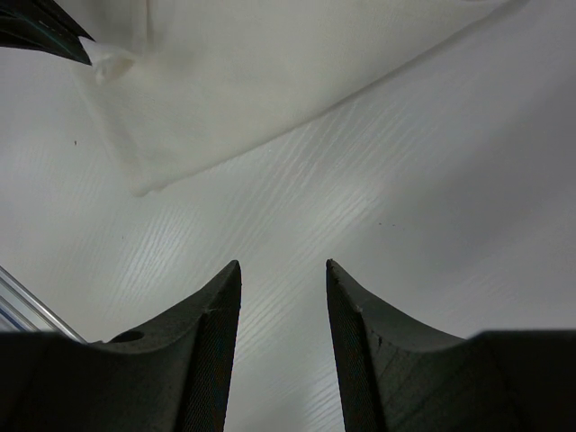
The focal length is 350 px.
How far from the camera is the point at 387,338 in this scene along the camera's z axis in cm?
6.9

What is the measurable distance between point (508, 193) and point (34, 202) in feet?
1.209

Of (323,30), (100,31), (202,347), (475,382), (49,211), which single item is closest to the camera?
(475,382)

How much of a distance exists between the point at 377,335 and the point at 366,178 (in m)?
0.143

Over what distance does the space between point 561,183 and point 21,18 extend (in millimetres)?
280

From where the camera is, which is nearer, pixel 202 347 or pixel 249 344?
pixel 202 347

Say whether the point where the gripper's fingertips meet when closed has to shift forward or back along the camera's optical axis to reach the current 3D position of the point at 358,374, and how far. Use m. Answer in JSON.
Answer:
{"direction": "back", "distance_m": 0.071}

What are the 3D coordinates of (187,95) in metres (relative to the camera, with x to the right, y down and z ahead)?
(-0.062, -0.076, 0.221)

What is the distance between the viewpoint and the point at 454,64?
0.167 meters

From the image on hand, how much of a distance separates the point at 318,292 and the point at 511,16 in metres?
0.187

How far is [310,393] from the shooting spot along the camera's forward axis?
29.3 centimetres

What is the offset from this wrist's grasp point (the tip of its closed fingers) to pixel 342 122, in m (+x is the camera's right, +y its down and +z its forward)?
(0.033, -0.073, 0.047)

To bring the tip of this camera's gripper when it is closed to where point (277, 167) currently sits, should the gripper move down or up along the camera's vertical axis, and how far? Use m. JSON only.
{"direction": "up", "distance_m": 0.051}

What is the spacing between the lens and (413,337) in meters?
0.071

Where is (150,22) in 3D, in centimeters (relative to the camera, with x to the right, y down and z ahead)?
(-8.2, -11.7, 21.0)

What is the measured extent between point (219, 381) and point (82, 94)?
238mm

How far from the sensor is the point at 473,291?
0.209m

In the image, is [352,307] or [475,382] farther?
[352,307]

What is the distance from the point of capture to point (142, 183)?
26.3 cm

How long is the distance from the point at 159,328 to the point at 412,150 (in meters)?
0.159

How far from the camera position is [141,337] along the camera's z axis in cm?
7.1

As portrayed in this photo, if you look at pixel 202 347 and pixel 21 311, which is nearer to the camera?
pixel 202 347

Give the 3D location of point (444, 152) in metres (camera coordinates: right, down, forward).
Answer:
(0.083, -0.034, 0.185)

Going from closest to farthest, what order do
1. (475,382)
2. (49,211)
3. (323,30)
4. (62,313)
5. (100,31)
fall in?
(475,382) → (323,30) → (100,31) → (49,211) → (62,313)

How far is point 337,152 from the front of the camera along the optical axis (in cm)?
20.4

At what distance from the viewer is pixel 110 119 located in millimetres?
248

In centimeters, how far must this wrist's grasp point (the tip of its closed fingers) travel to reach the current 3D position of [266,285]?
11.8
